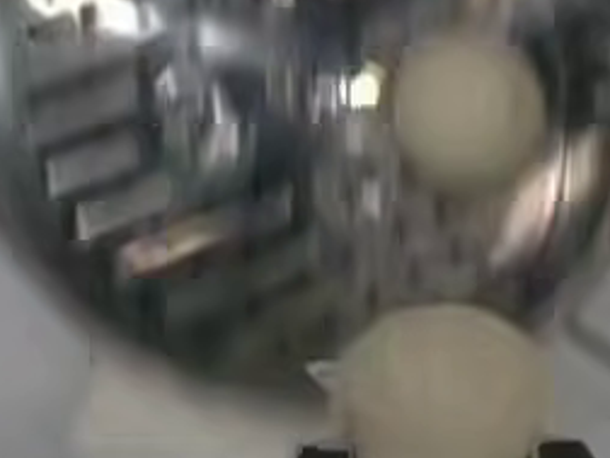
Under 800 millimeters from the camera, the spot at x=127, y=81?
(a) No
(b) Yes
(b)
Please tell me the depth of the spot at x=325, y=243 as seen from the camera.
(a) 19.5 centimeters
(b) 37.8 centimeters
(b)
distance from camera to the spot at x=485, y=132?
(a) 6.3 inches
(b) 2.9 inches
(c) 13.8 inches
(c)
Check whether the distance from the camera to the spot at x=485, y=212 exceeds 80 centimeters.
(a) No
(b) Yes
(a)
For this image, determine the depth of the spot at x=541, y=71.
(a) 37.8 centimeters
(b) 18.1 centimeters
(a)
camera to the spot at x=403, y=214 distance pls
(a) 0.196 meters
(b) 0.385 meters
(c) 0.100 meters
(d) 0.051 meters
(b)
